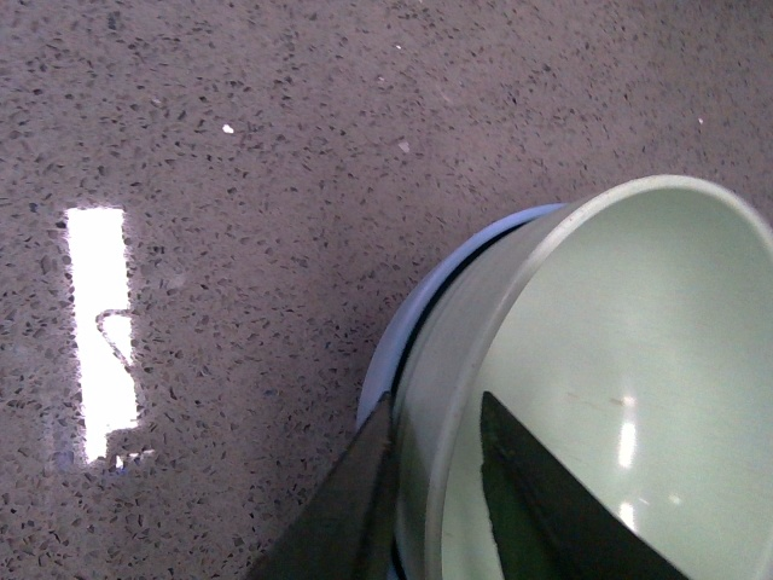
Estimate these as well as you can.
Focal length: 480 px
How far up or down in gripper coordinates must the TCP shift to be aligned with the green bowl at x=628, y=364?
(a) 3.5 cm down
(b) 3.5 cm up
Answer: a
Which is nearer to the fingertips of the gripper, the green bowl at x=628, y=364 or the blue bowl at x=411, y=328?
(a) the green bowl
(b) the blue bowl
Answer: b
